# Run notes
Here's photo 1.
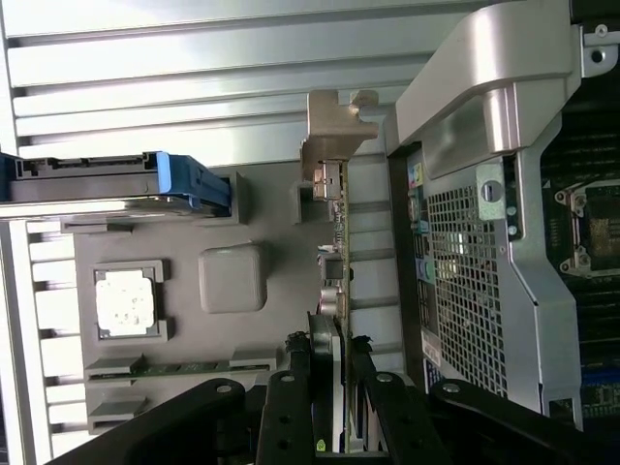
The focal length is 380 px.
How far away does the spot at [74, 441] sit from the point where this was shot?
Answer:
0.319 m
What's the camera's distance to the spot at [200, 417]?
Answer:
0.088 m
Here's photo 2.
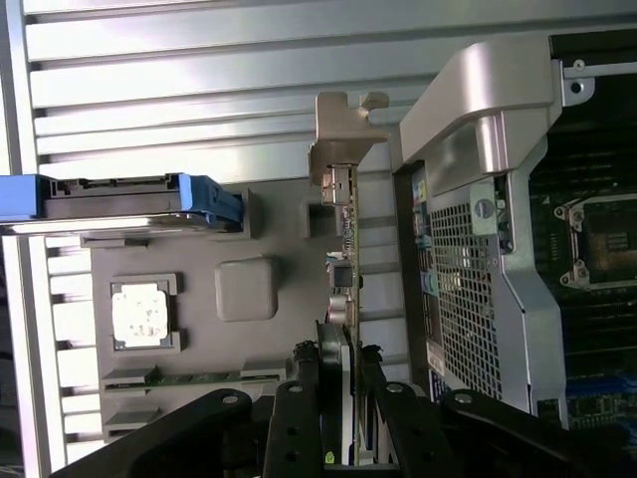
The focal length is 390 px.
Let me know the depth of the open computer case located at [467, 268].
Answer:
0.223 m
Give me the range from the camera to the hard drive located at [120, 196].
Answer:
0.179 m
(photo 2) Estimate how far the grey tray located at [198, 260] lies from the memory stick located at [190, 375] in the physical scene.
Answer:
0.095 m
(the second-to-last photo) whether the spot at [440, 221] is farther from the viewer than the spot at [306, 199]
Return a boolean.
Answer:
false
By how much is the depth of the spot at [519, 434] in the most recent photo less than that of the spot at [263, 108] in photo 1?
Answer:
0.226 m
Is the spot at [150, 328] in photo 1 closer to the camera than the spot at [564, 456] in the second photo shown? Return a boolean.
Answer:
false
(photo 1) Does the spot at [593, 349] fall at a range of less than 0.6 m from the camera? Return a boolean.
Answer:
true
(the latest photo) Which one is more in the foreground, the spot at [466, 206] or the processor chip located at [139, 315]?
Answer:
the spot at [466, 206]
